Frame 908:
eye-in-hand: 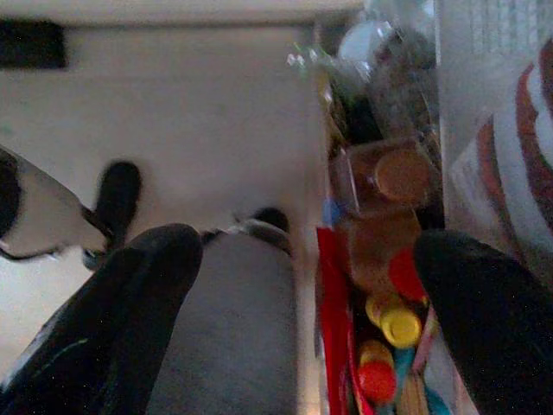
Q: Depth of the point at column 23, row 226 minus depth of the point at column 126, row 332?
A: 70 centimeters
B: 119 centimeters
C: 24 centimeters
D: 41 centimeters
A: C
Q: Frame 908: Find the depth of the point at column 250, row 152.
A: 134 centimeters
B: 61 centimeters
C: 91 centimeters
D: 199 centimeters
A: B
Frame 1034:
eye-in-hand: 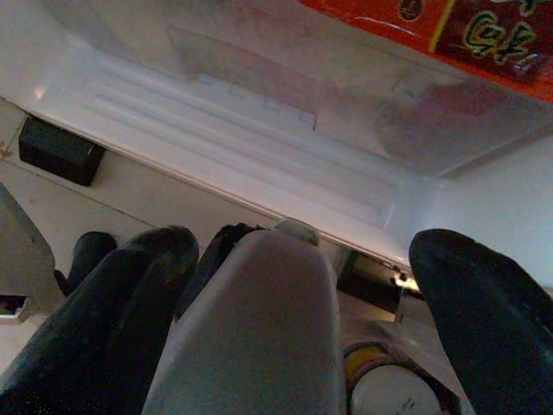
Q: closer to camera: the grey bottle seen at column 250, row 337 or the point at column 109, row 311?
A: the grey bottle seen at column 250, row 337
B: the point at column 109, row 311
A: B
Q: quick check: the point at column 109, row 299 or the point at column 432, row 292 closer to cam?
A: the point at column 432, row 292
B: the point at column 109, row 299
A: B
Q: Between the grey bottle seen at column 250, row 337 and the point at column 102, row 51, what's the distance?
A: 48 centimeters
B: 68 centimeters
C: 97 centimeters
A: A
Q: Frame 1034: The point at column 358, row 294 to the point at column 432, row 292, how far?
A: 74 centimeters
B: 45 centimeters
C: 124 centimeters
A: B
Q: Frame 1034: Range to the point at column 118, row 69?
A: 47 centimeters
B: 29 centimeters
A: A
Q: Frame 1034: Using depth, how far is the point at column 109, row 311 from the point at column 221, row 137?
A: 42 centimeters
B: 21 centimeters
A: A
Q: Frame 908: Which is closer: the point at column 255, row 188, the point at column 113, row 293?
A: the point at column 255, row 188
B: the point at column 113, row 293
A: B
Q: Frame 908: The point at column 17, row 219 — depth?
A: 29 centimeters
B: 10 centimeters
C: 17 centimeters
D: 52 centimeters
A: A
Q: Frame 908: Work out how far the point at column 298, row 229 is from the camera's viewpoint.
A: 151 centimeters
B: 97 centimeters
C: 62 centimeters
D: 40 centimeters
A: C
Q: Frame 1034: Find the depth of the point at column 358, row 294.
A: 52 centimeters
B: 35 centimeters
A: A
